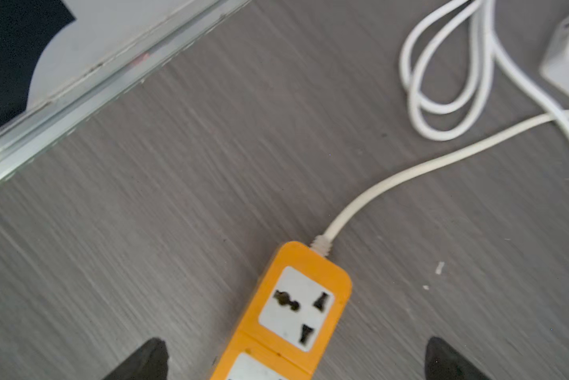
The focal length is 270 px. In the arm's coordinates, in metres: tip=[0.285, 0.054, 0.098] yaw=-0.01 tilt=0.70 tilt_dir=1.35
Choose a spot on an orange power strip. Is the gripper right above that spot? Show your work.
Orange power strip: pixel (297, 309)
Spot straight below the gripper: (273, 325)
Offset right in the image ~ 0.014 m
Offset up in the image ~ 0.006 m
Image right, in the arm's axes = (cos(yaw), sin(yaw)) = (cos(-0.01), sin(-0.01)) = (1.000, -0.010)
Image up, in the arm's axes = (-sin(yaw), cos(yaw)) = (0.010, 1.000)
Move = offset right * image right + offset up * image up = 0.014 * (1.000, -0.010) + 0.006 * (0.010, 1.000) = (0.014, 0.006) m
Goal = tip + move = (0.285, 0.054) + (0.014, 0.006) = (0.299, 0.060) m
Distance to move = sqrt(0.014**2 + 0.006**2) = 0.015 m
Lined up (within 0.02 m)? 0.015 < 0.02, so yes
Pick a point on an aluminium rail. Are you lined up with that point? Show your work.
Aluminium rail: pixel (65, 111)
Spot straight below the gripper: (273, 325)
Offset right in the image ~ -0.143 m
Offset up in the image ~ 0.130 m
Image right, in the arm's axes = (cos(yaw), sin(yaw)) = (cos(-0.01), sin(-0.01)) = (1.000, -0.010)
Image up, in the arm's axes = (-sin(yaw), cos(yaw)) = (0.010, 1.000)
Move = offset right * image right + offset up * image up = -0.143 * (1.000, -0.010) + 0.130 * (0.010, 1.000) = (-0.142, 0.131) m
Goal = tip + move = (0.285, 0.054) + (-0.142, 0.131) = (0.143, 0.185) m
Distance to move = sqrt((-0.142)**2 + 0.131**2) = 0.193 m
Lined up (within 0.02 m)? 0.193 >= 0.02, so no
